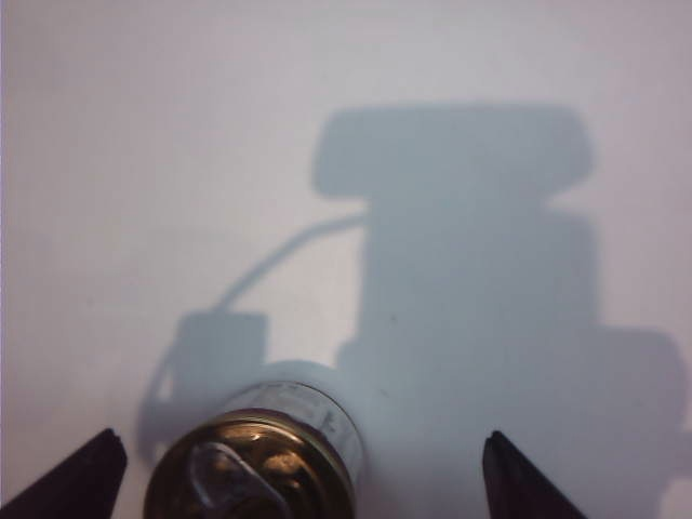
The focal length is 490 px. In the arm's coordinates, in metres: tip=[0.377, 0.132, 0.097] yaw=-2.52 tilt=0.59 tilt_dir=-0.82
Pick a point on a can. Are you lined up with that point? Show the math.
Can: pixel (261, 438)
Going straight down, the gripper lands at: (343, 378)
Error right in the picture ≈ -0.017 m
Error up in the picture ≈ -0.008 m
Picture right, in the arm's axes = (cos(yaw), sin(yaw)) = (cos(-2.52), sin(-2.52)) = (-0.813, -0.582)
Picture up, in the arm's axes = (-sin(yaw), cos(yaw)) = (0.582, -0.813)
Move = error right · picture right + error up · picture up = -0.017 · (-0.813, -0.582) + (-0.008) · (0.582, -0.813) = (0.009, 0.016) m
New position = tip + move = (0.377, 0.132) + (0.009, 0.016) = (0.386, 0.148) m
Length of the move = √(0.009² + 0.016²) = 0.018 m
Lined up (within 0.02 m)? 0.018 < 0.02, so yes
